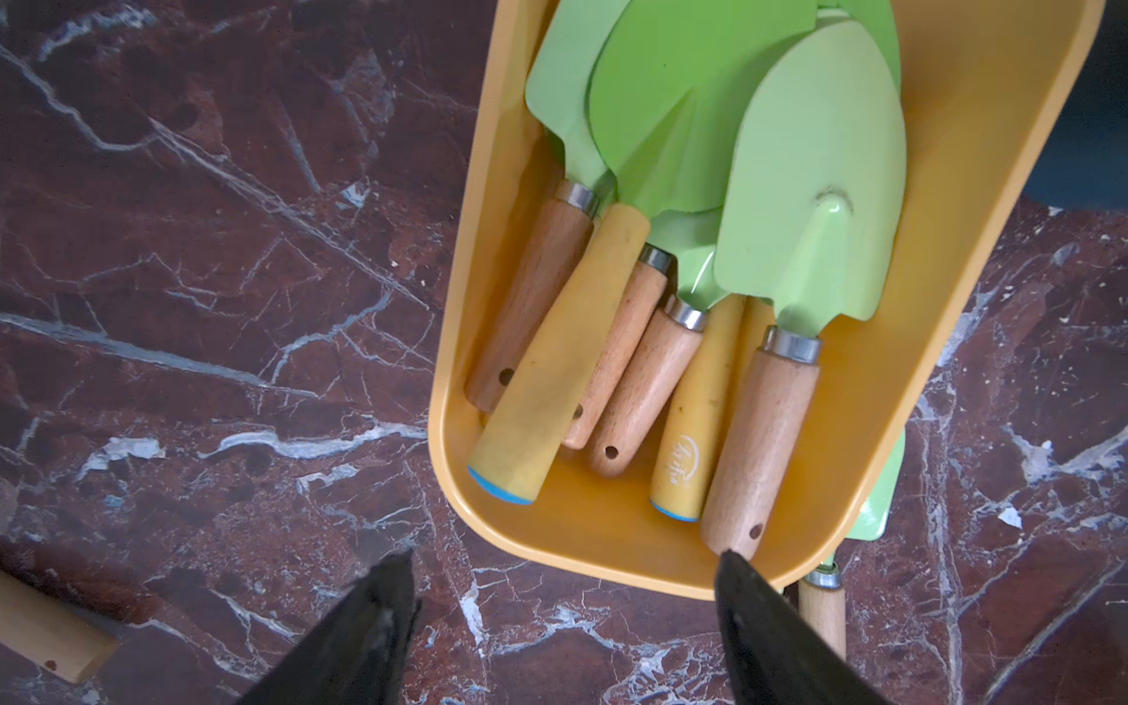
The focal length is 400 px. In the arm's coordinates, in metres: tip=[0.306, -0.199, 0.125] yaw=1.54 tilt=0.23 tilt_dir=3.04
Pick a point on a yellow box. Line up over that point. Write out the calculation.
Yellow box: at (993, 60)
Going straight down, the gripper lands at: (560, 461)
Offset right in the picture ≈ 0.141 m
Offset up in the picture ≈ 0.125 m
Picture right, in the arm's axes = (cos(yaw), sin(yaw)) = (cos(1.54), sin(1.54)) = (0.031, 1.000)
Picture up, in the arm's axes = (-sin(yaw), cos(yaw)) = (-1.000, 0.031)
Move = offset right × picture right + offset up × picture up = 0.141 × (0.031, 1.000) + 0.125 × (-1.000, 0.031) = (-0.121, 0.145) m
New position = tip + move = (0.306, -0.199) + (-0.121, 0.145) = (0.185, -0.054) m
Distance to move = √((-0.121)² + 0.145²) = 0.189 m
Already lined up (within 0.02 m)? 0.189 ≥ 0.02, so no
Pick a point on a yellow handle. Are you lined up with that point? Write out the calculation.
Yellow handle: at (695, 419)
Going straight down, the gripper lands at: (560, 461)
Offset right in the picture ≈ 0.058 m
Offset up in the picture ≈ 0.004 m
Picture right, in the arm's axes = (cos(yaw), sin(yaw)) = (cos(1.54), sin(1.54)) = (0.031, 1.000)
Picture up, in the arm's axes = (-sin(yaw), cos(yaw)) = (-1.000, 0.031)
Move = offset right × picture right + offset up × picture up = 0.058 × (0.031, 1.000) + 0.004 × (-1.000, 0.031) = (-0.002, 0.058) m
New position = tip + move = (0.306, -0.199) + (-0.002, 0.058) = (0.304, -0.141) m
Distance to move = √((-0.002)² + 0.058²) = 0.058 m
Lined up (within 0.02 m)? 0.058 ≥ 0.02, so no
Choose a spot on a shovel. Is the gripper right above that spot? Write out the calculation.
Shovel: at (816, 182)
Going straight down, the gripper lands at: (560, 461)
Offset right in the picture ≈ 0.091 m
Offset up in the picture ≈ 0.092 m
Picture right, in the arm's axes = (cos(yaw), sin(yaw)) = (cos(1.54), sin(1.54)) = (0.031, 1.000)
Picture up, in the arm's axes = (-sin(yaw), cos(yaw)) = (-1.000, 0.031)
Move = offset right × picture right + offset up × picture up = 0.091 × (0.031, 1.000) + 0.092 × (-1.000, 0.031) = (-0.089, 0.094) m
New position = tip + move = (0.306, -0.199) + (-0.089, 0.094) = (0.217, -0.105) m
Distance to move = √((-0.089)² + 0.094²) = 0.129 m
Lined up (within 0.02 m)? 0.129 ≥ 0.02, so no
